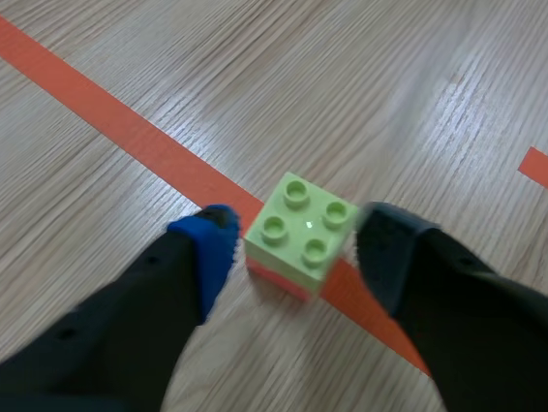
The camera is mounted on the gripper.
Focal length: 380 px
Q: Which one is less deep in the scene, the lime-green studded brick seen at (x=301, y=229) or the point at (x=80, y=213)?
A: The lime-green studded brick seen at (x=301, y=229).
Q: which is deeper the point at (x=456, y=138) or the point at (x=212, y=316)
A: The point at (x=456, y=138), it's more distant.
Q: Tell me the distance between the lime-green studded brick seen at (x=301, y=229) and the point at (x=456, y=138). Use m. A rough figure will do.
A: About 0.12m apart.
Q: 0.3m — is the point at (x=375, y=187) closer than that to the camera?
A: Yes.
